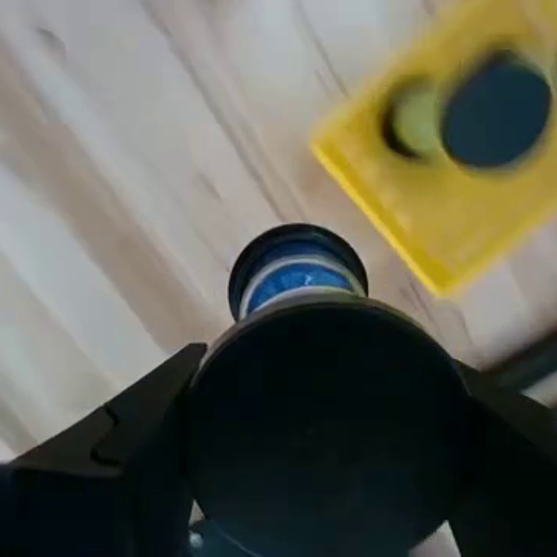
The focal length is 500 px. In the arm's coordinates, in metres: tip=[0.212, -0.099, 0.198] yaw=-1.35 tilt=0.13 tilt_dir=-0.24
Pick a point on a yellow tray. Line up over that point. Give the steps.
Yellow tray: pixel (454, 214)
Where the gripper would land: (312, 366)
Gap right in the image ≈ 0.120 m
Gap up in the image ≈ 0.010 m
Image right, in the arm's axes = (cos(yaw), sin(yaw)) = (cos(-1.35), sin(-1.35)) = (0.219, -0.976)
Image up, in the arm's axes = (-sin(yaw), cos(yaw)) = (0.976, 0.219)
Move = gap right * image right + gap up * image up = 0.120 * (0.219, -0.976) + 0.010 * (0.976, 0.219) = (0.036, -0.115) m
New position = tip + move = (0.212, -0.099) + (0.036, -0.115) = (0.248, -0.214) m
Distance to move = sqrt(0.036^2 + (-0.115)^2) = 0.121 m
Lined up before moving (within 0.02 m)? 0.121 >= 0.02, so no
